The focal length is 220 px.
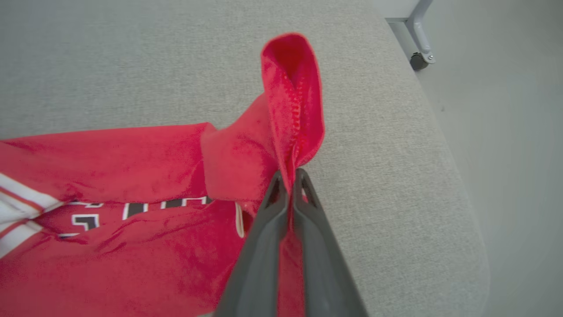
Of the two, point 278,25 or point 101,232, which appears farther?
point 278,25

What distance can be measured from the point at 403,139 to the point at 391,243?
0.369 ft

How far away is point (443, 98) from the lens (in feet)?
2.60

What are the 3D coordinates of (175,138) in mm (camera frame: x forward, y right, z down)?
(189, -93, -16)

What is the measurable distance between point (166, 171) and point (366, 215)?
0.594ft

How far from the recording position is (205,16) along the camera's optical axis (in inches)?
10.31

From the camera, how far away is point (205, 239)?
169 mm

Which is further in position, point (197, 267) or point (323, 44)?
point (323, 44)

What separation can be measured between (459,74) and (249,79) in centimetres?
94.8

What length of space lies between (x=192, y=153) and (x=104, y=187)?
7.1cm

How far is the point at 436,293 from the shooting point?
0.19 meters

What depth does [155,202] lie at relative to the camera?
0.17 meters

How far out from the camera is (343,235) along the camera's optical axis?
0.634 ft

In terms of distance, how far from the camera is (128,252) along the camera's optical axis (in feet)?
0.52

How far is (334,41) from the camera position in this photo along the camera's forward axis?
276 millimetres

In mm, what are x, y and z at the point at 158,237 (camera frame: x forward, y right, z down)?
(165, -94, 61)

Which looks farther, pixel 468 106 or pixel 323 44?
pixel 468 106

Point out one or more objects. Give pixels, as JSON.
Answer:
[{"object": "floor", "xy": [519, 131]}]
